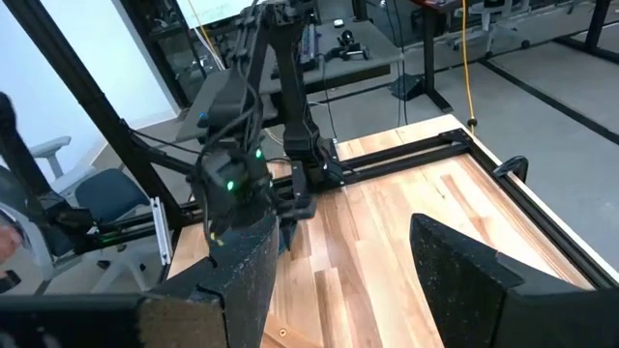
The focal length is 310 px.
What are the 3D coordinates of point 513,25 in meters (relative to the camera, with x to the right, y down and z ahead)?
(2.178, -1.642, 3.429)

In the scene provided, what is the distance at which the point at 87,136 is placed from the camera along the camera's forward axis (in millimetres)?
2971

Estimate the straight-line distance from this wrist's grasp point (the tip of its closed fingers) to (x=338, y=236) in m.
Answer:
0.55

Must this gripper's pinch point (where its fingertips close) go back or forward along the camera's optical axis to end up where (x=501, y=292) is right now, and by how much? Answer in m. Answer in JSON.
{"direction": "back", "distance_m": 0.049}

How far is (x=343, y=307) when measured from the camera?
0.52 metres

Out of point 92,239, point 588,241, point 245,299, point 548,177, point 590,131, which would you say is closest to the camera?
point 245,299

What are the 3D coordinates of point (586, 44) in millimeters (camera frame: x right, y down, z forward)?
(2403, -1148, 2759)

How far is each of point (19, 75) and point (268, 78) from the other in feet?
8.24

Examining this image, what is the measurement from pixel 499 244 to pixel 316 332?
0.35m

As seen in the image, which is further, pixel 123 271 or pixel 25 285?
pixel 25 285

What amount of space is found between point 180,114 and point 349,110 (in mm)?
2047

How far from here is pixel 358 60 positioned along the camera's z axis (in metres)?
1.00

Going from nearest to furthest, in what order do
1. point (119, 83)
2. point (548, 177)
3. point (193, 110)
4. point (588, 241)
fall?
1. point (193, 110)
2. point (588, 241)
3. point (548, 177)
4. point (119, 83)

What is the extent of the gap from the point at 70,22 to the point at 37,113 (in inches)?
36.93

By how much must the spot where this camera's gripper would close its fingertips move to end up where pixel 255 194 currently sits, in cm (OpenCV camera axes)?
(-10.0, 1.2, 36.2)

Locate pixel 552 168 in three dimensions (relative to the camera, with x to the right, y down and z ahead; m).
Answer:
(1.356, -0.032, 1.778)

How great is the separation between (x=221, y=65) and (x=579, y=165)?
10.143ft

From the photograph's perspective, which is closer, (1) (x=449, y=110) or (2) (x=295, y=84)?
(2) (x=295, y=84)

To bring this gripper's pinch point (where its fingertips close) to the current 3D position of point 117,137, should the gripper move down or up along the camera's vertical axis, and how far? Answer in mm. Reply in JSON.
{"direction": "up", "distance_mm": 91}

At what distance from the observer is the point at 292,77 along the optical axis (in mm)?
618

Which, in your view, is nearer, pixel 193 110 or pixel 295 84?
pixel 295 84

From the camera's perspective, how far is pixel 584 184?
64.77 inches

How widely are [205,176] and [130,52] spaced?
3.48 meters

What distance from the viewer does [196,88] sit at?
363.9 cm

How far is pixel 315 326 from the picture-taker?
0.51 metres

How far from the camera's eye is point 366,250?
602 mm

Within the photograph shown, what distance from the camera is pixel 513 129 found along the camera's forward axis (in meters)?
2.14
